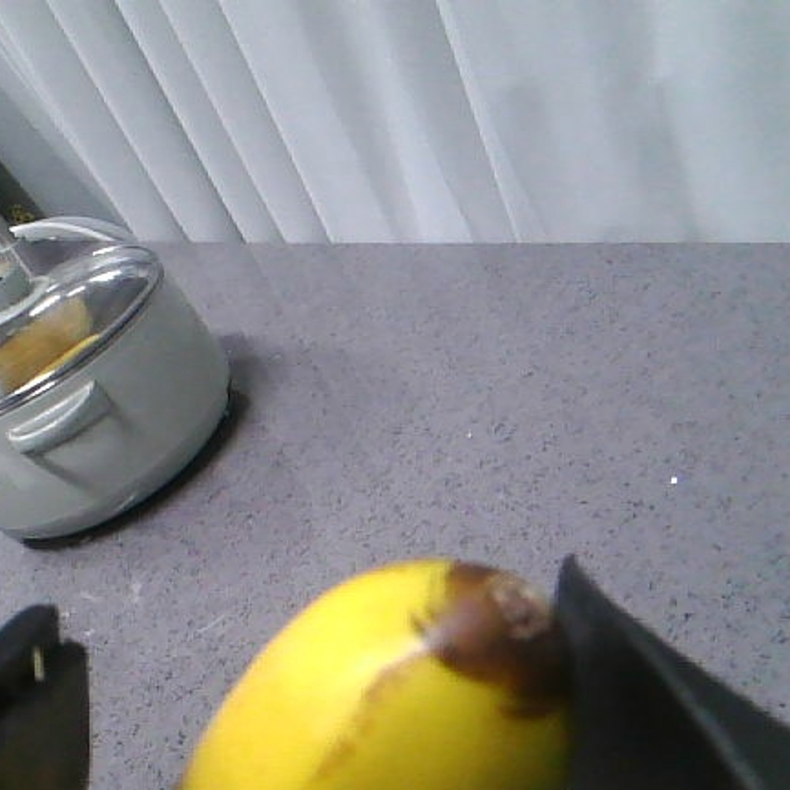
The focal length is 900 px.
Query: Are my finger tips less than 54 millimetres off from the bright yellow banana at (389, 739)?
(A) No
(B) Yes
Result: B
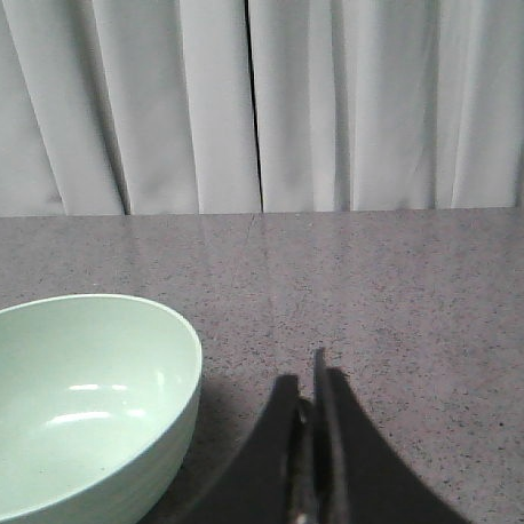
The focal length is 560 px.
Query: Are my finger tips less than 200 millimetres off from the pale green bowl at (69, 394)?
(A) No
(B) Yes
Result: A
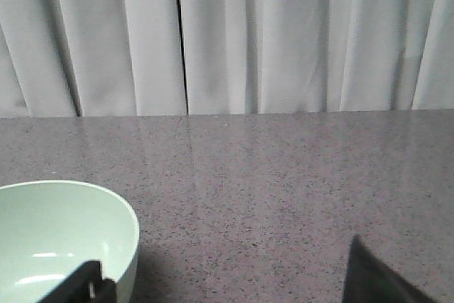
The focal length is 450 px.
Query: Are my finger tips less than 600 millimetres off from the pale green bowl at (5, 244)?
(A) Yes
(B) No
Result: A
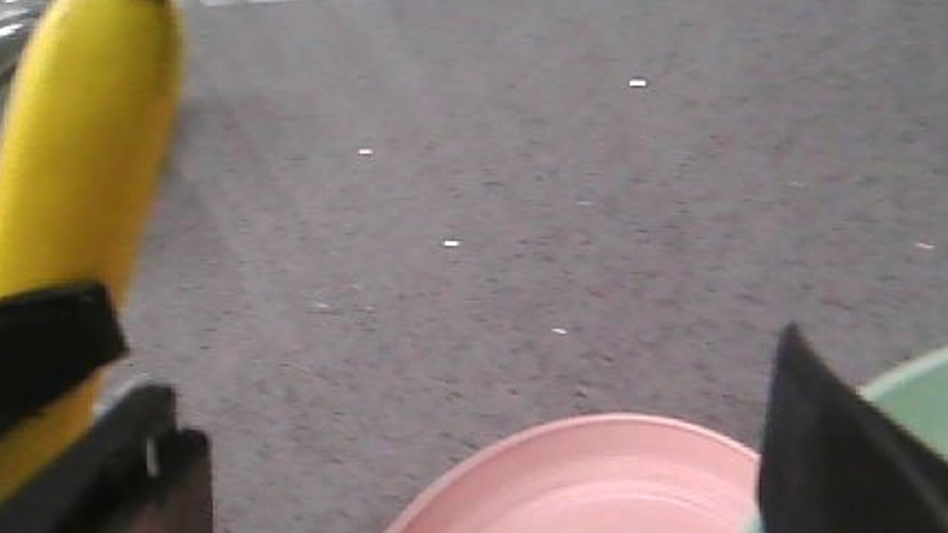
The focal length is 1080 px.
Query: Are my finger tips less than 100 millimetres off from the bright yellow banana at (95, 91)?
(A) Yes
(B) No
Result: B
